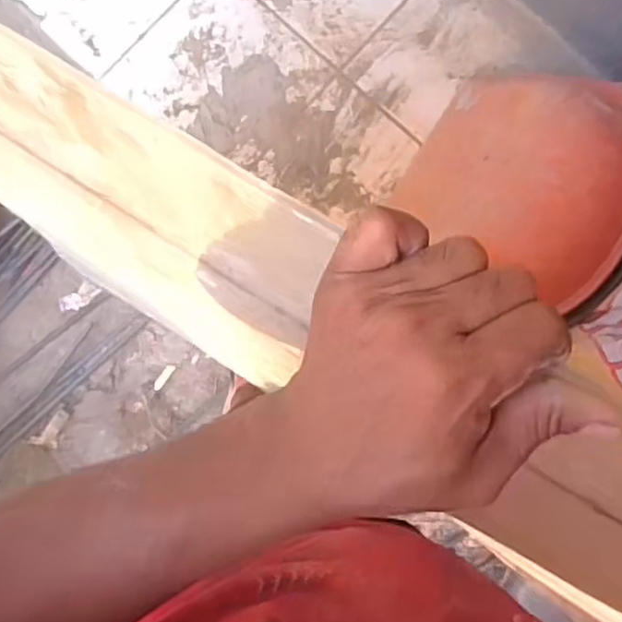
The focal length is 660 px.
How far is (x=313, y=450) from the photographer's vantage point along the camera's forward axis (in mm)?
275

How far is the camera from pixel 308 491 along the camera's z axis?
0.909ft

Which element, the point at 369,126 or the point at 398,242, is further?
the point at 369,126

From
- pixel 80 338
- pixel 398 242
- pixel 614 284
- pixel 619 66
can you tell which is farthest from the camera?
pixel 80 338

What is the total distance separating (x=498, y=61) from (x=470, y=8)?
0.11 metres

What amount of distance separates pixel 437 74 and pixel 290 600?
0.94m

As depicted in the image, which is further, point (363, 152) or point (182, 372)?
point (182, 372)

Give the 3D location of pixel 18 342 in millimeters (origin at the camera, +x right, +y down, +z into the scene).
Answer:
(-582, 53, 1378)

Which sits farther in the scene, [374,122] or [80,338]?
[80,338]

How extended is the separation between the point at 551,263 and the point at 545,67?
48.5cm

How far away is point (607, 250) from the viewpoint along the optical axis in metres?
0.80

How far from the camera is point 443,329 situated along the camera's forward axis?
0.795 ft

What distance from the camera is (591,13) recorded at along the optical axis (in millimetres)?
971

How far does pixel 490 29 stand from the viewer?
1084 mm

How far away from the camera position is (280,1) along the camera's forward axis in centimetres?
110.7

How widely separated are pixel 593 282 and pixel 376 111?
1.643 ft

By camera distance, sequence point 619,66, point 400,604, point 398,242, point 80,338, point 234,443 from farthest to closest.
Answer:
point 80,338 → point 619,66 → point 400,604 → point 234,443 → point 398,242

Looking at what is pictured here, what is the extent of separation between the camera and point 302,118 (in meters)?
1.12

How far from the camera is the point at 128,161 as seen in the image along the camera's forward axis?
1.127ft

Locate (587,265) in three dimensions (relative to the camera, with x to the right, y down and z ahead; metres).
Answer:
(0.342, -0.058, 0.796)

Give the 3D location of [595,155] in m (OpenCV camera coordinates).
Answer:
(0.354, -0.193, 0.777)

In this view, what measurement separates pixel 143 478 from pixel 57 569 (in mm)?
53

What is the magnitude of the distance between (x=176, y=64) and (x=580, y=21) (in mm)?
698
